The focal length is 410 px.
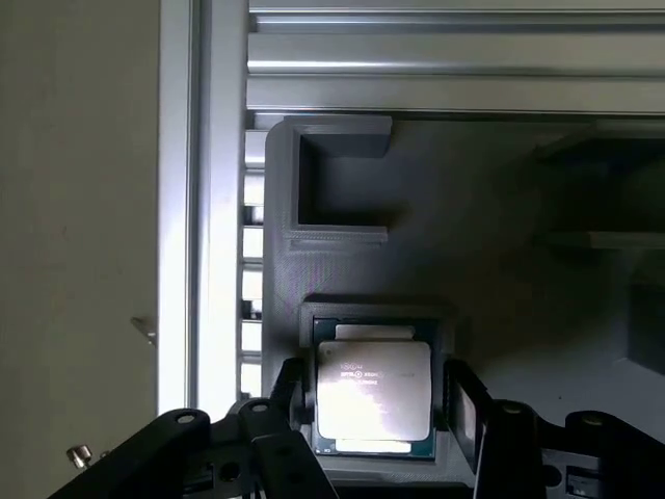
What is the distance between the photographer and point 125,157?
98.1 centimetres

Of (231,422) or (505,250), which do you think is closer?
(231,422)

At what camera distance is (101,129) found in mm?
982

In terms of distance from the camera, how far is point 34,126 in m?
0.994

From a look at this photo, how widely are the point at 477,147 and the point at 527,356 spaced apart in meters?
0.084

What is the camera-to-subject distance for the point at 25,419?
40.46 inches

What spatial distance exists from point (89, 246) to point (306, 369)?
1022 millimetres

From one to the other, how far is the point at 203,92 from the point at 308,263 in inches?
3.37

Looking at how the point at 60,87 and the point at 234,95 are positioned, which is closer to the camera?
the point at 234,95

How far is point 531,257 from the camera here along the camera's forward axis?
15.7 centimetres

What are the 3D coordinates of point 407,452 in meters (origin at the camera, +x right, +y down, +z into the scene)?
(0.028, 0.075, 0.153)

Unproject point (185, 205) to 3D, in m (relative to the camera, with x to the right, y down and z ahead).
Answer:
(-0.061, -0.020, 0.171)

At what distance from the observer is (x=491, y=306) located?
15.9 cm

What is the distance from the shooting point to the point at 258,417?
0.100m

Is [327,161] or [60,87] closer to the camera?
[327,161]

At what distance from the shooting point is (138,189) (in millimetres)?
981

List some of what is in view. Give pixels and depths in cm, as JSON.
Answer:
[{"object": "grey tray", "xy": [499, 250], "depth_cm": 15.8}, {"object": "cpu", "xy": [373, 391], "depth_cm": 14.8}]

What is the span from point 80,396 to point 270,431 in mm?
1151
